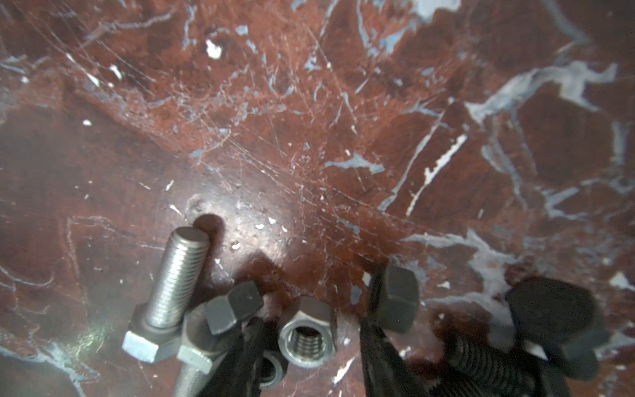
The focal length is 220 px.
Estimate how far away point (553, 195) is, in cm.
7.9
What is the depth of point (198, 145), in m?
0.092
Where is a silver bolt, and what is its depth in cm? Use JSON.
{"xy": [188, 243], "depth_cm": 8.7}
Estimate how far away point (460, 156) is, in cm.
8.0
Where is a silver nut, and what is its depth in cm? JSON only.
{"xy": [303, 339], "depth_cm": 9.9}
